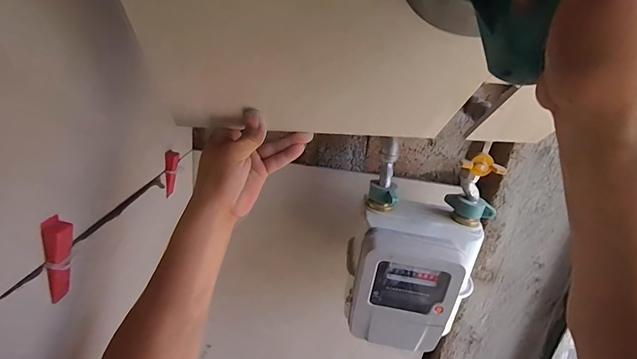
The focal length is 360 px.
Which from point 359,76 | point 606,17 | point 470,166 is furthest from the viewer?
point 470,166

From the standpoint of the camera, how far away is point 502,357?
76.8 centimetres

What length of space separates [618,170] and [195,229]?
342 millimetres

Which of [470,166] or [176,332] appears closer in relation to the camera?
[176,332]

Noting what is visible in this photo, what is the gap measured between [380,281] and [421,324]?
0.091 metres

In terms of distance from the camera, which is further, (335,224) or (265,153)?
(335,224)

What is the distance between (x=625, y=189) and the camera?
6.66 inches

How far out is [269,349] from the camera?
0.826m

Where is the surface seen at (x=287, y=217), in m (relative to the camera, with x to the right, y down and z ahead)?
(-0.066, 0.081, 0.782)

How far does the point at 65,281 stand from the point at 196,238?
0.422 ft

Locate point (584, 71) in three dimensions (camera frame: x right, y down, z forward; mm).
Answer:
(107, -43, 146)

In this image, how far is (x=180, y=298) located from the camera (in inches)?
14.78

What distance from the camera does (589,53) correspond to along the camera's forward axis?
142 millimetres

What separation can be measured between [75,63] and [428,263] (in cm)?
45.0

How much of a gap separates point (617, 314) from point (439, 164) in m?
0.469

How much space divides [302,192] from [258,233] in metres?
0.130

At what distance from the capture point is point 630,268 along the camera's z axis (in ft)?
0.626

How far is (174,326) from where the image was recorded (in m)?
0.372

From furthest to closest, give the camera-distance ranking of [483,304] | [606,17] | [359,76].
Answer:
[483,304], [359,76], [606,17]

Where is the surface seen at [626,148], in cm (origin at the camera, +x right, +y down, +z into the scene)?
(13.4, -1.4, 15.9)

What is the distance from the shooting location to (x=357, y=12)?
391 millimetres

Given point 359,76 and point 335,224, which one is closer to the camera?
point 359,76

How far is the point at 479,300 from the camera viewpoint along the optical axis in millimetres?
721
